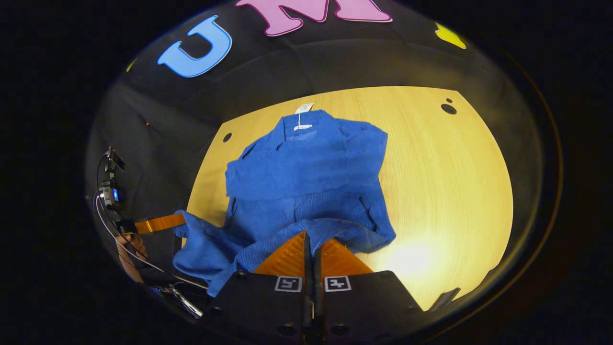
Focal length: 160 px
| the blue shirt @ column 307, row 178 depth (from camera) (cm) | 32 |
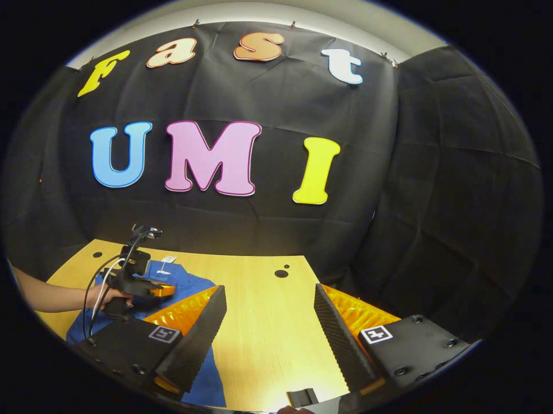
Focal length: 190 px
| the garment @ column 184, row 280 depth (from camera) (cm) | 55 |
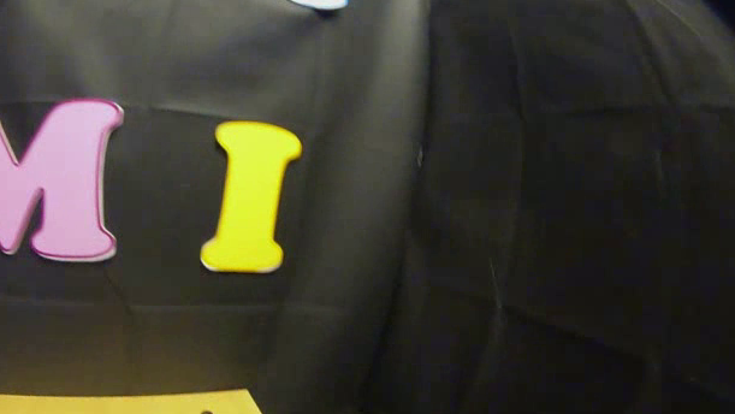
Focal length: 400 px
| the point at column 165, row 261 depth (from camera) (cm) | 61 |
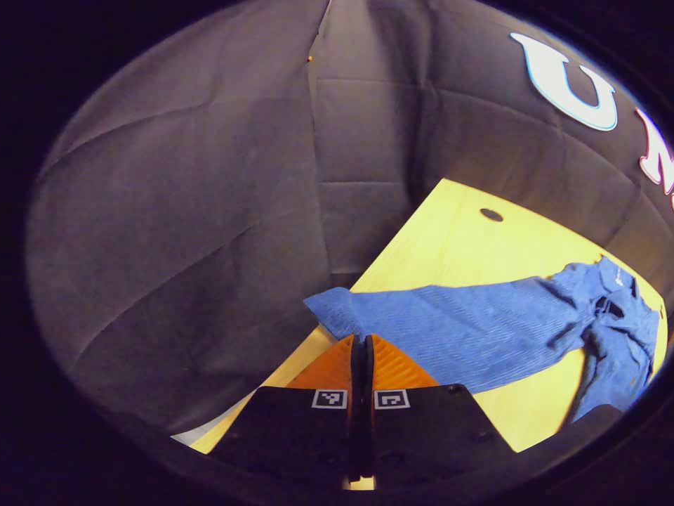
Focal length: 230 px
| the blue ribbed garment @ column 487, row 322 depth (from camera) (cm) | 18 |
